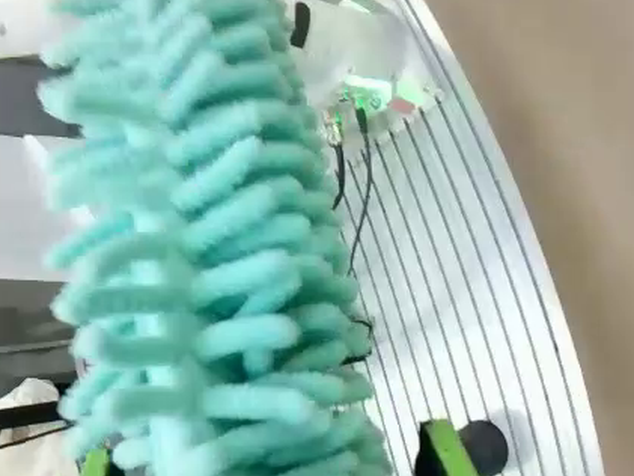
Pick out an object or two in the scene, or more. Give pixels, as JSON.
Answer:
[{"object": "duster", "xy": [211, 285]}]

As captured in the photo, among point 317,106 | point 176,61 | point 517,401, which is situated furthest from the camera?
point 317,106

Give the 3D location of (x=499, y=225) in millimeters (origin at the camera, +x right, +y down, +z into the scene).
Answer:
(228, -18, 654)

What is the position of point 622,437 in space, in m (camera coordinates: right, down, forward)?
(0.274, 0.167, 0.402)

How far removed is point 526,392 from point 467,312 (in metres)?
0.131

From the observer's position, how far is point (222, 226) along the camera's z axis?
0.112 meters

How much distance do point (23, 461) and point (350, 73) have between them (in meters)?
1.482

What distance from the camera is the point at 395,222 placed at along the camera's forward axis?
773mm

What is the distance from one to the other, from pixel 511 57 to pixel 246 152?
17.92 inches

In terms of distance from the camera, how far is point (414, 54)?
73.5cm

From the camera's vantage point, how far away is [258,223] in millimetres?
115

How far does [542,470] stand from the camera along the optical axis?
0.595 m

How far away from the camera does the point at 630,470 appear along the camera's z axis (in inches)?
15.44

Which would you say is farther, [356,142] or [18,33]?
[356,142]

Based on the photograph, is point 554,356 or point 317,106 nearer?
point 554,356

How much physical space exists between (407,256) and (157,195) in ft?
2.181

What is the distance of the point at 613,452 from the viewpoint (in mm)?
406

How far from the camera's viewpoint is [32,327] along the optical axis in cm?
233.9
